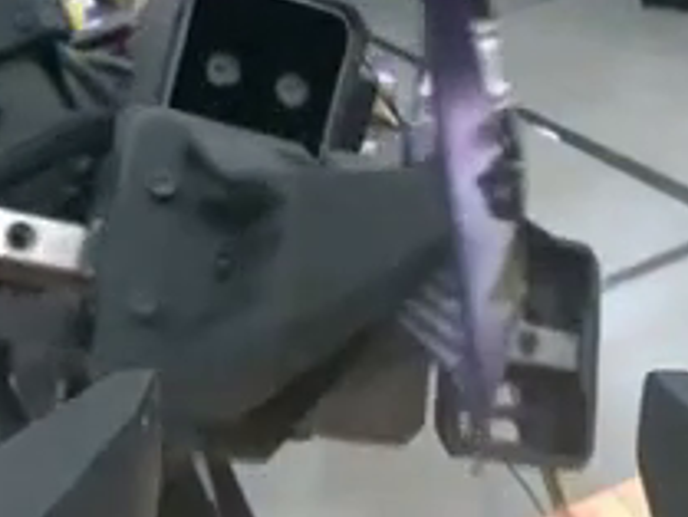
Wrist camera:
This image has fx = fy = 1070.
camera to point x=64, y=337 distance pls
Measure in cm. 22.0 cm.
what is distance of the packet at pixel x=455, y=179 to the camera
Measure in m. 0.147 m.
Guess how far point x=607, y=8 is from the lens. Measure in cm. 541.1 cm.
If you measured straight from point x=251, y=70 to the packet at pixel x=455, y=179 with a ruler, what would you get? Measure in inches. 4.9 in.
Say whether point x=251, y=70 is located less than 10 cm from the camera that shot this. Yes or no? No.
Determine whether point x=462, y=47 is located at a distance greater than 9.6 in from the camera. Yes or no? No.
